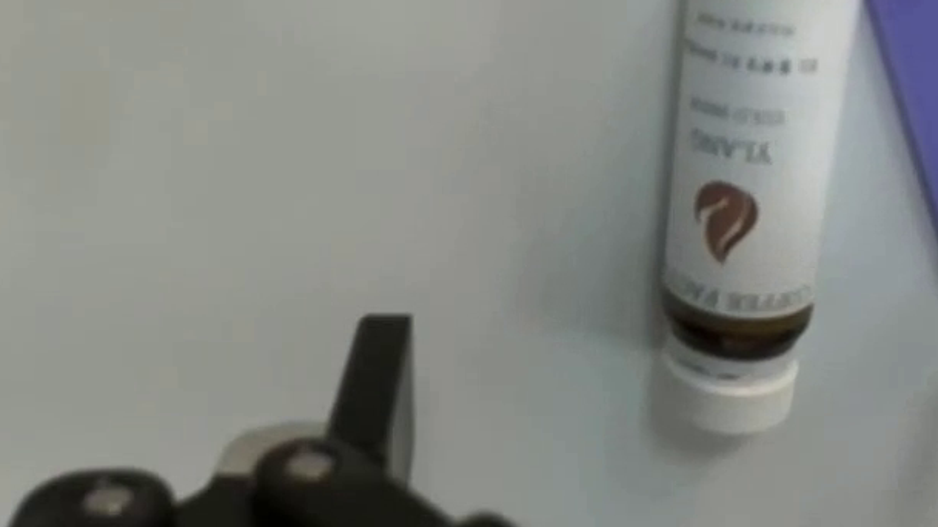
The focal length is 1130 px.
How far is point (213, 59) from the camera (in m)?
0.191
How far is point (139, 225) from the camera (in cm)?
20.7
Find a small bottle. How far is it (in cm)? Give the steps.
Position in the image: (773, 10)
Opposite edges: (673, 165), (829, 182)
Size in pixels = sqrt((829 - 673)^2 + (182 - 165)^2) = 157 px
True size: about 2.3 cm
Depth = focal length * true size / size in pixels = 1130 * 2.3 / 157 = 16.6 cm
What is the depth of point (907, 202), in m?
0.185
